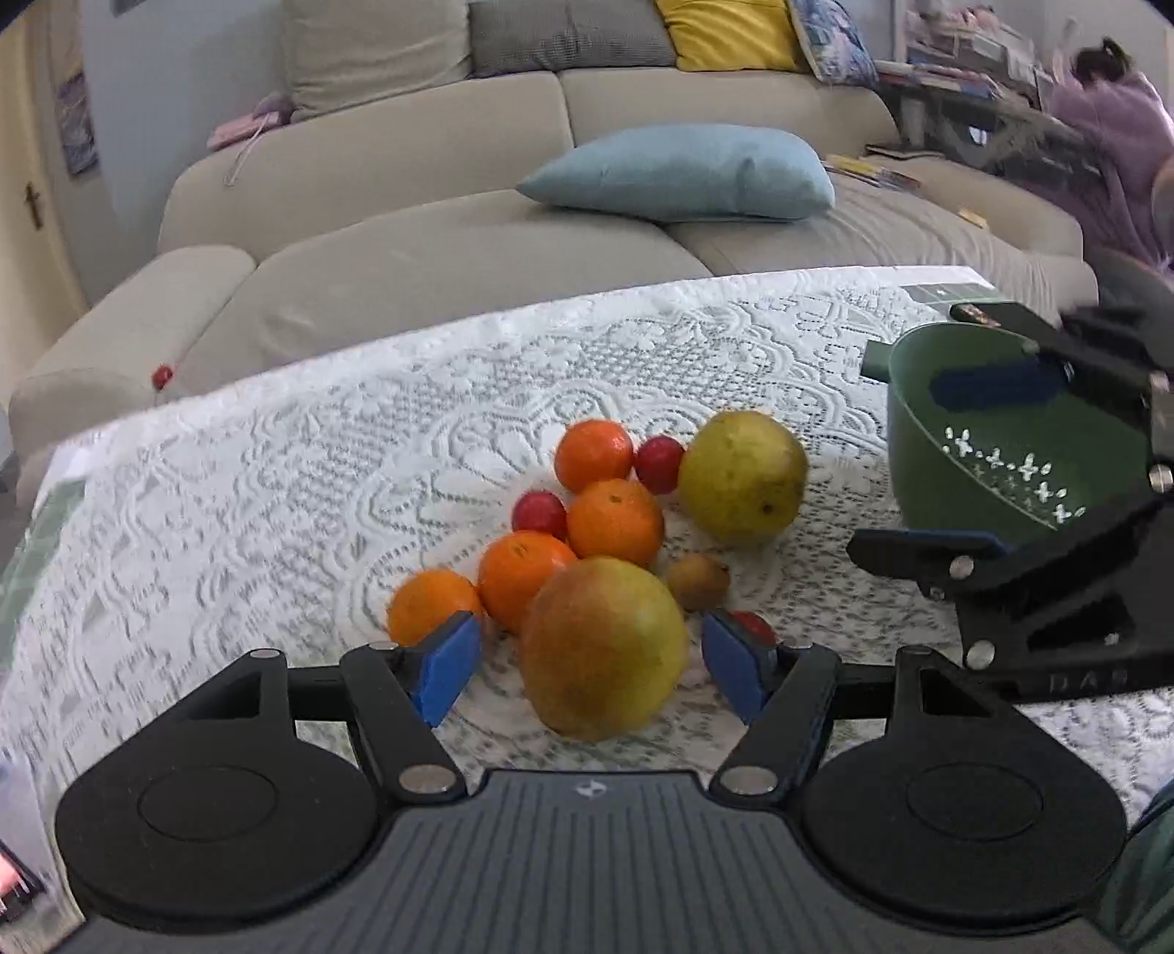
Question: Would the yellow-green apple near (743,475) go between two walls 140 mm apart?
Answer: yes

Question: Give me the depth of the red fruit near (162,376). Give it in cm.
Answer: 55.8

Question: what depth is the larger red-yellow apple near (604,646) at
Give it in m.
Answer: 0.177

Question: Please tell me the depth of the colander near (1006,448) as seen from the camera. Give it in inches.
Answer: 11.8

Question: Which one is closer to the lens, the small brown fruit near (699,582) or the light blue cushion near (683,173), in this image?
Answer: small brown fruit

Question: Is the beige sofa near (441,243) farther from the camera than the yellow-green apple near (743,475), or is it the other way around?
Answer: beige sofa

